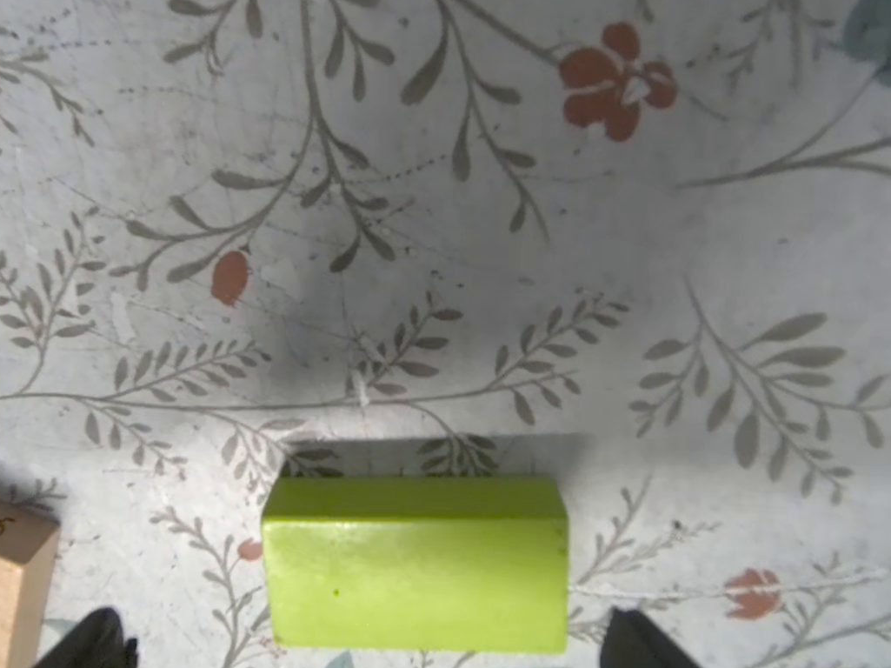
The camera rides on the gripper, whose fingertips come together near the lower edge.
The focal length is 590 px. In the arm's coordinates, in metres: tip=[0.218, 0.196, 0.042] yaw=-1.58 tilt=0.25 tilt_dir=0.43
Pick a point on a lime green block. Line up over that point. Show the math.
Lime green block: pixel (415, 572)
Going straight down, the gripper lands at: (387, 554)
Gap right in the picture ~ 0.005 m
Gap up in the picture ~ -0.004 m
Picture right, in the arm's axes = (cos(yaw), sin(yaw)) = (cos(-1.58), sin(-1.58)) = (-0.009, -1.000)
Picture up, in the arm's axes = (-sin(yaw), cos(yaw)) = (1.000, -0.009)
Move = gap right * picture right + gap up * picture up = 0.005 * (-0.009, -1.000) + (-0.004) * (1.000, -0.009) = (-0.004, -0.005) m
New position = tip + move = (0.218, 0.196) + (-0.004, -0.005) = (0.214, 0.191) m
Length of the move = sqrt((-0.004)**2 + (-0.005)**2) = 0.006 m
Already lined up (within 0.02 m)? 0.006 < 0.02, so yes
